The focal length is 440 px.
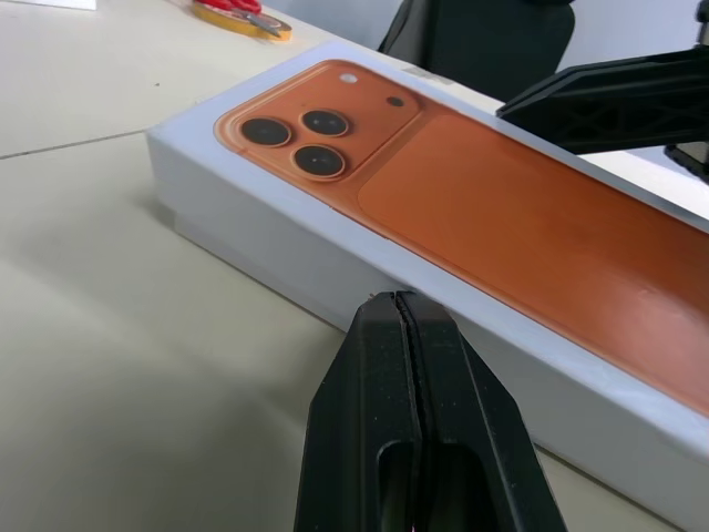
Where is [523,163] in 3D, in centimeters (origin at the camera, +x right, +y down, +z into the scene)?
(5.4, -3.3, 14.0)

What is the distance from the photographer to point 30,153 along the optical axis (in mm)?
150

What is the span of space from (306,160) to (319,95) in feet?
0.121

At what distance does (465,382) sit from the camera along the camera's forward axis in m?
0.063

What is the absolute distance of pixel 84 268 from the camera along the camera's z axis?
114mm

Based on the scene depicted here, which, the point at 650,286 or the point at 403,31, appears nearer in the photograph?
the point at 650,286

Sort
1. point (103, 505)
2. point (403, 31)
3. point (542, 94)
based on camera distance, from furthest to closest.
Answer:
point (403, 31)
point (542, 94)
point (103, 505)

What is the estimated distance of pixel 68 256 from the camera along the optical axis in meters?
0.115

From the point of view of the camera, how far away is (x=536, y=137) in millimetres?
149

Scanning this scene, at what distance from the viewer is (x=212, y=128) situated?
117 mm

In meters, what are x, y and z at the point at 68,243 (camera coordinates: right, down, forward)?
(-0.079, -0.007, 0.119)

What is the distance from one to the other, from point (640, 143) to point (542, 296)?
0.285 feet

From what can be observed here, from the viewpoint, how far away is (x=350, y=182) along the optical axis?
114mm

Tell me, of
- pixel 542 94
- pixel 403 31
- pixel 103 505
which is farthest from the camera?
pixel 403 31

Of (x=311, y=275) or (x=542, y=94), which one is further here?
(x=542, y=94)

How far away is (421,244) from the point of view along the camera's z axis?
103 millimetres

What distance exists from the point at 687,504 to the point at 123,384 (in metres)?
0.124

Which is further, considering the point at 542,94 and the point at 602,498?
the point at 542,94

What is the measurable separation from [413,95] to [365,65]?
0.93 inches

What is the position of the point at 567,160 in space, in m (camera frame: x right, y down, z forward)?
(0.071, -0.036, 0.145)

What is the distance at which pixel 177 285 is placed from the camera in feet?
0.383

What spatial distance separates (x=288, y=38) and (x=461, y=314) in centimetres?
46.4

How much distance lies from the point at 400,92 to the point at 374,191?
5.9 centimetres
